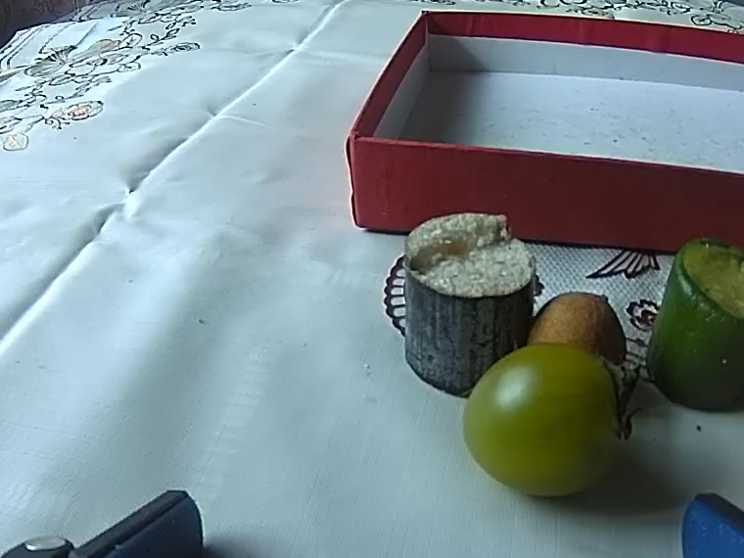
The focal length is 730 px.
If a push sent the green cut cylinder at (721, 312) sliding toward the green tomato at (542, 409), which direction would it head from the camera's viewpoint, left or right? Left
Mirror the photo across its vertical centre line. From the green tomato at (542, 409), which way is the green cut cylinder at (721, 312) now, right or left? Left
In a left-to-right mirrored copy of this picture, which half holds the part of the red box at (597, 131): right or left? Left
